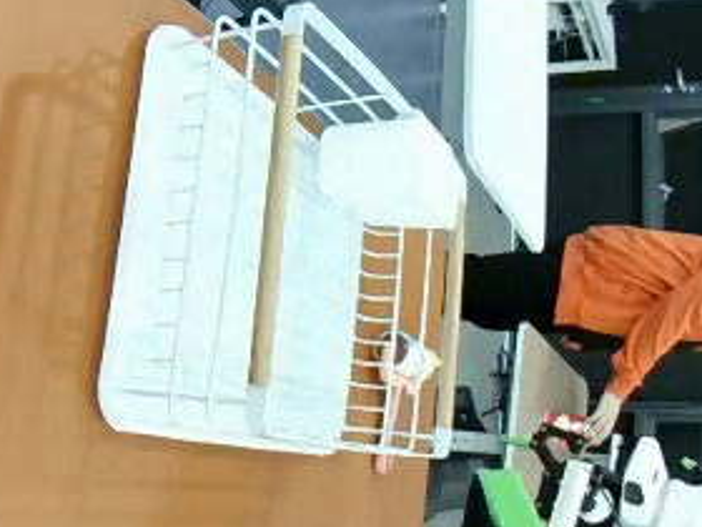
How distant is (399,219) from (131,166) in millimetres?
484

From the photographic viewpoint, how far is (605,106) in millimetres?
4117

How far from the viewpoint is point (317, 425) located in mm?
939

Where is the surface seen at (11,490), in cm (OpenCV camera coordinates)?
(-21.0, 14.5, 53.1)

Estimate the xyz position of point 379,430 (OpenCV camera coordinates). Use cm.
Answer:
(3.5, 18.8, 102.0)

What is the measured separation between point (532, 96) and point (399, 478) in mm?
838

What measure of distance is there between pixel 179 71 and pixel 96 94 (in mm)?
91

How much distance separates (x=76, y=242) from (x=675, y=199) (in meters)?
3.71

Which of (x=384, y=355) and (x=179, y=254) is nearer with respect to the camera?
(x=179, y=254)

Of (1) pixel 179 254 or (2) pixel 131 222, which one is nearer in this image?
(2) pixel 131 222

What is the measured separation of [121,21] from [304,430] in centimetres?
45.2

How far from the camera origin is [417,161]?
1012 millimetres

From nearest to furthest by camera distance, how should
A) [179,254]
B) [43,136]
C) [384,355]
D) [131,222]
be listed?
[43,136], [131,222], [179,254], [384,355]

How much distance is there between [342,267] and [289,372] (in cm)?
17.8

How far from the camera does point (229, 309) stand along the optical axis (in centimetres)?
75.9

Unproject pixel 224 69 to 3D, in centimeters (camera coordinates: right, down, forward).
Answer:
(-10.6, -16.6, 75.8)

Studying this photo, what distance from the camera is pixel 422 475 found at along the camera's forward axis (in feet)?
4.27

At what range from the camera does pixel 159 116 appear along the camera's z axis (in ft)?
2.19

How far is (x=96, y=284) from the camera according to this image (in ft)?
2.02

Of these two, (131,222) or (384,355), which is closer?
(131,222)

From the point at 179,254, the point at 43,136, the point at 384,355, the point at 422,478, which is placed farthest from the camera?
the point at 422,478

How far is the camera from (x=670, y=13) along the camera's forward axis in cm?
409.4

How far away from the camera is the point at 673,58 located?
404.6 cm
